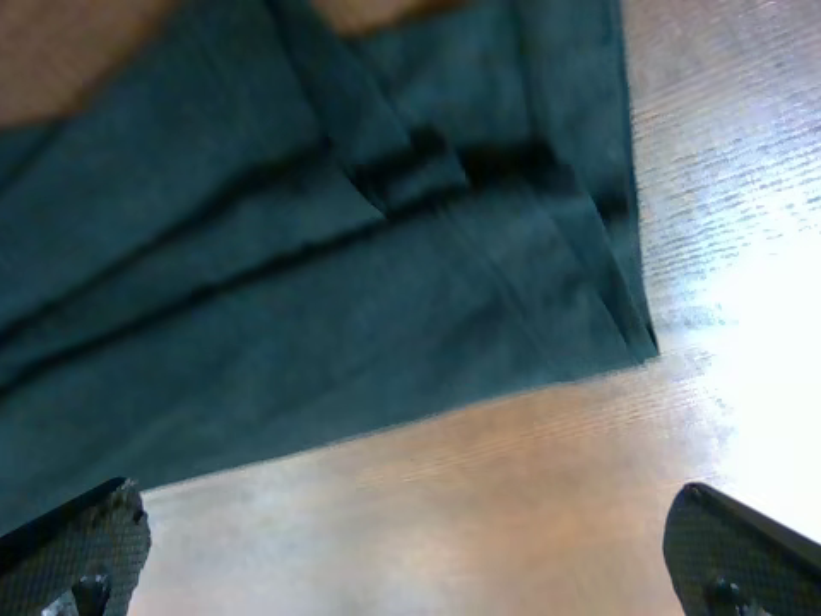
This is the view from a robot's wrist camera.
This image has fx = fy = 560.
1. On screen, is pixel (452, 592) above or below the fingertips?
Below.
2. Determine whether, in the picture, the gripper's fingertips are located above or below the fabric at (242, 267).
Below.
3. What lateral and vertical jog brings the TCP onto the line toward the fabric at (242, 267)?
5.6 centimeters left, 0.5 centimeters up.
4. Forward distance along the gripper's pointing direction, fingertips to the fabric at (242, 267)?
10.3 centimeters.
